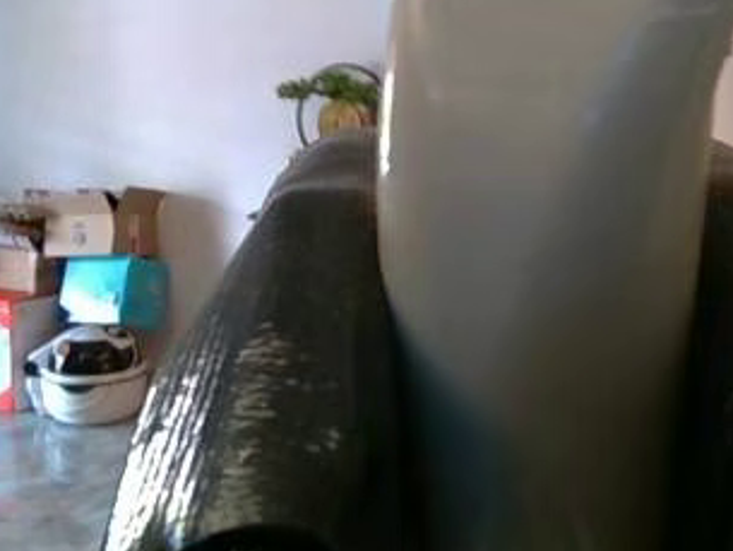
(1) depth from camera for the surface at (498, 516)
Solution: 6.6 cm
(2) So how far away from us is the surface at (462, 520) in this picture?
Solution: 6.7 cm
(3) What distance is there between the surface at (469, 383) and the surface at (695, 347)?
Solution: 1.5 cm
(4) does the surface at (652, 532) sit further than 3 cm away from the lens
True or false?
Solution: True
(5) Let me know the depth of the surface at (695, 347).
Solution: 6.4 cm
